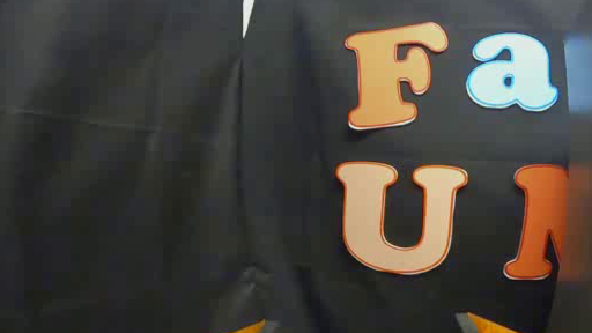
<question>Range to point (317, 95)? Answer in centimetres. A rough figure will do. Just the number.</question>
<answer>105</answer>
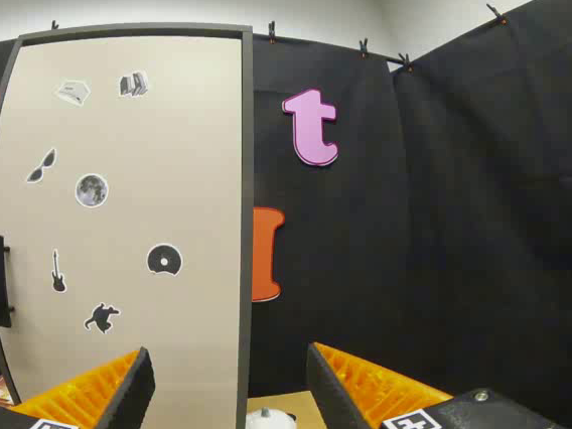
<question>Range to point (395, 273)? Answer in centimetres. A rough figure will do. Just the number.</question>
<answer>126</answer>
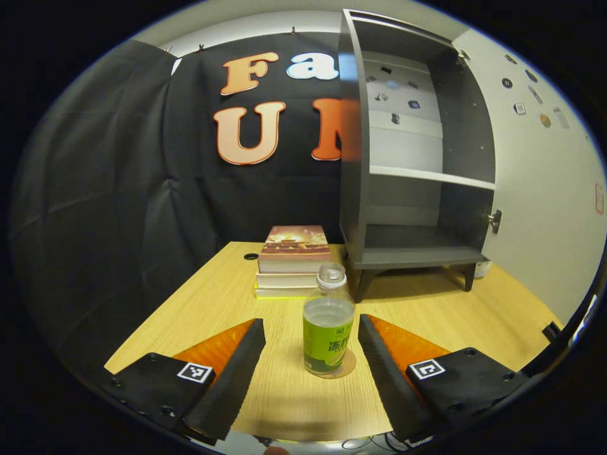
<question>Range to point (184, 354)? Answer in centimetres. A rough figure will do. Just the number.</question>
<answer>8</answer>
